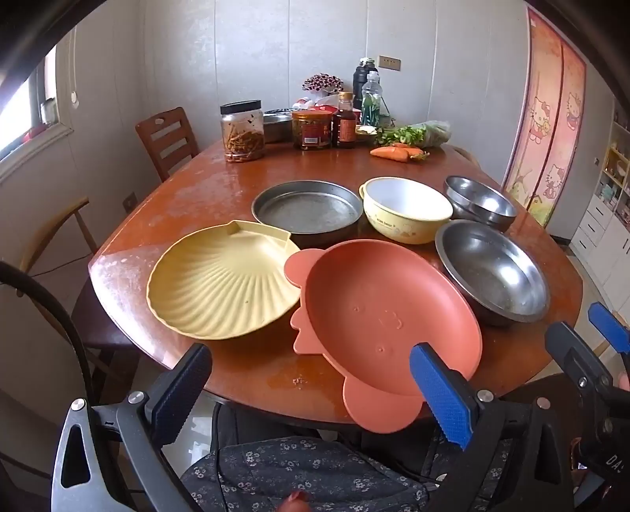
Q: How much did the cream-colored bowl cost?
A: The photo doesn't show what the bowl cost, so I can't tell.
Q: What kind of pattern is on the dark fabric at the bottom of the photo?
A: Small pale flowers
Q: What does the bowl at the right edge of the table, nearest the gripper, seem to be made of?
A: Shiny metal, likely stainless steel
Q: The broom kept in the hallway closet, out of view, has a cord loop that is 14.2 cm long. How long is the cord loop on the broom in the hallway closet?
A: 14.2 cm
Q: Depth of the spot at (359, 70) from the viewer in cm? Format: JSON
A: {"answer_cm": 64.0}
Q: Identify whichever of the orange plate located at (390, 315) and the round metal tray located at (307, 211) lies farther from the camera. Format: JSON
A: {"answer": "round metal tray"}
